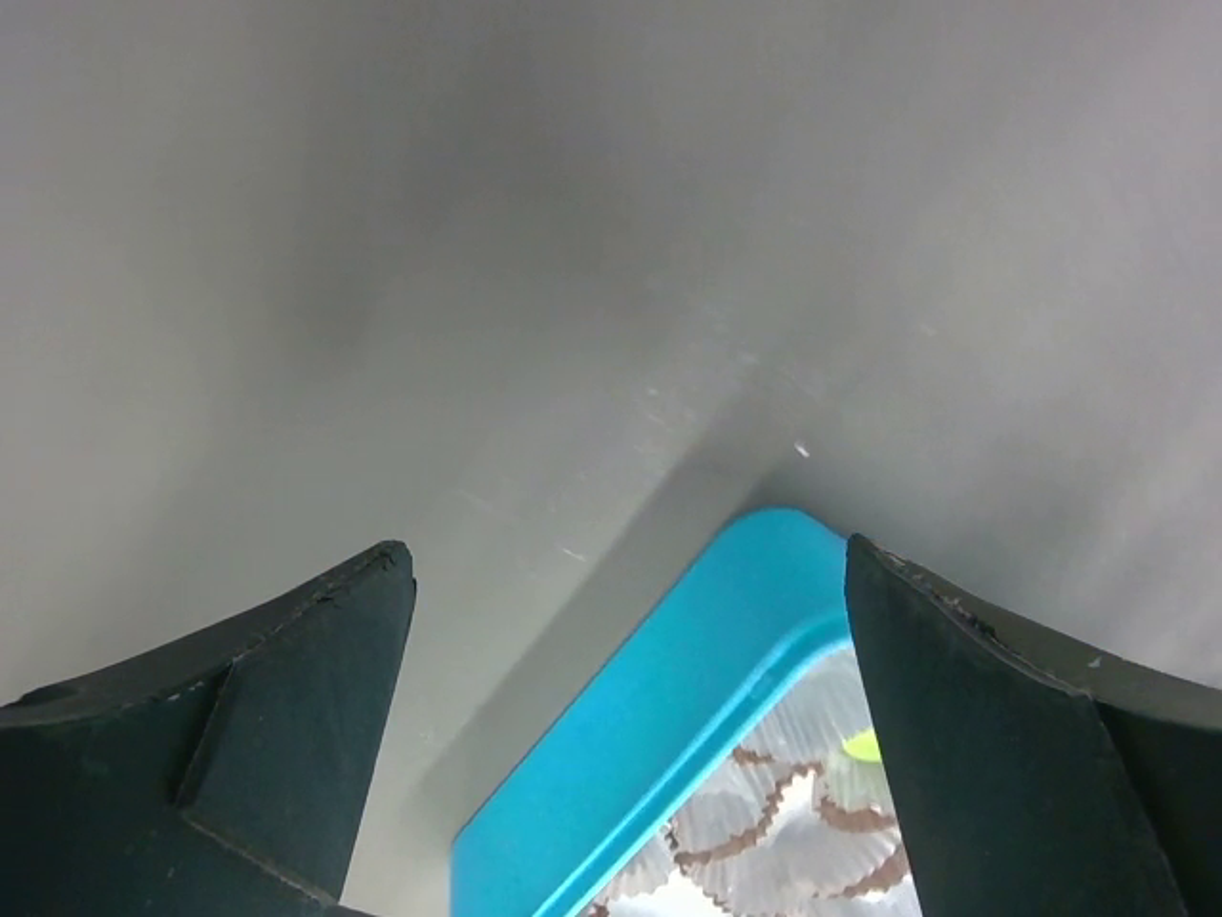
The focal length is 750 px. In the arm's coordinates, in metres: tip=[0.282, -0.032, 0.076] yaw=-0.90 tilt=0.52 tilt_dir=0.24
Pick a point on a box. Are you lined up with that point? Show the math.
Box: pixel (688, 669)
Where the gripper would land: (574, 443)
Offset right in the image ≈ 0.024 m
Offset up in the image ≈ -0.056 m
Image right, in the arm's axes = (cos(yaw), sin(yaw)) = (cos(-0.90), sin(-0.90)) = (0.622, -0.783)
Image up, in the arm's axes = (-sin(yaw), cos(yaw)) = (0.783, 0.622)
Move = offset right × image right + offset up × image up = 0.024 × (0.622, -0.783) + (-0.056) × (0.783, 0.622) = (-0.029, -0.054) m
Target = tip + move = (0.282, -0.032) + (-0.029, -0.054) = (0.253, -0.086) m
Distance to move = √((-0.029)² + (-0.054)²) = 0.061 m
Lined up (within 0.02 m)? 0.061 ≥ 0.02, so no
